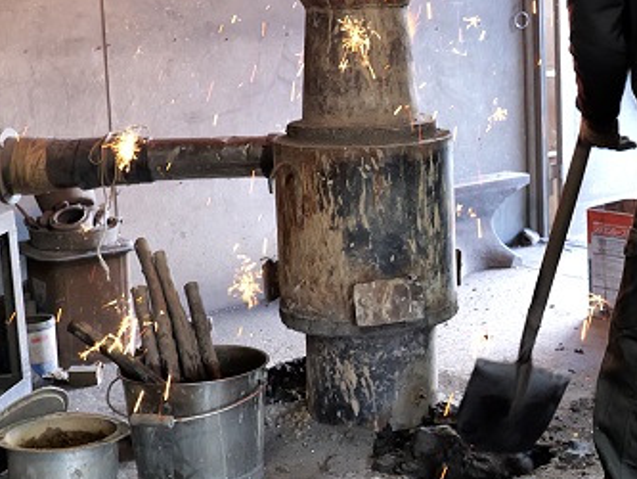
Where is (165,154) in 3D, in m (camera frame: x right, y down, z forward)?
(-0.54, -0.31, 4.79)

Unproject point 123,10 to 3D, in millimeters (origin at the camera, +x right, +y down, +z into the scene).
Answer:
(-857, -1023, 5880)

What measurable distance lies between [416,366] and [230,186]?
207 cm

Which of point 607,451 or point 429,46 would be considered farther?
point 429,46

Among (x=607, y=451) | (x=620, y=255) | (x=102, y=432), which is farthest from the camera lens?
(x=620, y=255)

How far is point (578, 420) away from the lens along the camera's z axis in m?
4.49

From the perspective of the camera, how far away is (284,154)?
4.36 meters

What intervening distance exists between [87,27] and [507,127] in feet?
8.21

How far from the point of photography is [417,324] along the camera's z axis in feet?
14.5

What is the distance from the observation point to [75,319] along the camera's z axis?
5.44 metres

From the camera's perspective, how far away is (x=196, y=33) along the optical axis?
6.08m

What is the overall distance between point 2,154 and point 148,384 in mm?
1313

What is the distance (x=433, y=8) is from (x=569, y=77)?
1.06 m

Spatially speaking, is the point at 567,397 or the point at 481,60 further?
the point at 481,60

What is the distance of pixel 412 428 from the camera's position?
4.44 metres

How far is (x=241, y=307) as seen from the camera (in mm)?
6417

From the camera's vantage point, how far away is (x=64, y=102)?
580cm

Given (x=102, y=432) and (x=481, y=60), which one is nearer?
(x=102, y=432)

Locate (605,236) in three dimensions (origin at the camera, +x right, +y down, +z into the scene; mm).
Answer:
(1173, -8, 5183)

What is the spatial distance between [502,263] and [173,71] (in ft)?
6.84

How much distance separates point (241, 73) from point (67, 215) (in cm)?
129

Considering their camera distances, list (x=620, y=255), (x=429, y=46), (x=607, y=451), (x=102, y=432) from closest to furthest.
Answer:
1. (x=607, y=451)
2. (x=102, y=432)
3. (x=620, y=255)
4. (x=429, y=46)

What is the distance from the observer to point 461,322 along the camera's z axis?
5.90 metres
